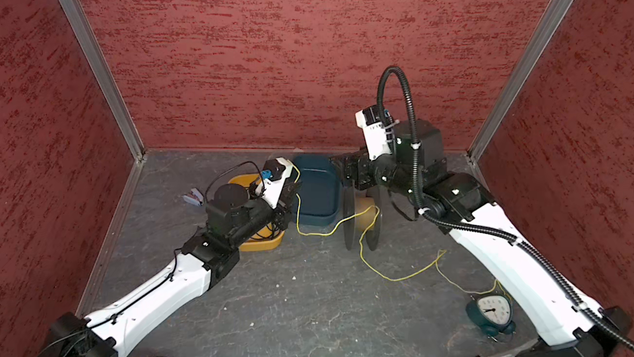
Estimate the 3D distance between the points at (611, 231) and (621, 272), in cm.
8.2
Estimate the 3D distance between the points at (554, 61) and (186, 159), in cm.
111.2
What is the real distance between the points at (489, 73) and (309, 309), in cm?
84.5
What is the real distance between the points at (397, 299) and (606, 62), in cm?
70.5
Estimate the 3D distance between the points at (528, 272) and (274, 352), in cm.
58.9
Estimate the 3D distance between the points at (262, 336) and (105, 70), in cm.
85.0
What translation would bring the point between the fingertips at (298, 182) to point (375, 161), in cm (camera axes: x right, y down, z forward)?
13.3, -3.5, -13.2
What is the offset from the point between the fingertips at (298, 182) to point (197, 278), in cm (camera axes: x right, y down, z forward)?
-16.3, 15.1, -20.7
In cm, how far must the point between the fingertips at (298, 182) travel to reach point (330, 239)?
31.2
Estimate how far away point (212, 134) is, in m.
1.229
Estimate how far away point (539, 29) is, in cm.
90.8
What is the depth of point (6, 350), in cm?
70.3
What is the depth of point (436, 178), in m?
0.538
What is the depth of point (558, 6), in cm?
85.7
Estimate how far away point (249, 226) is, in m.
0.653
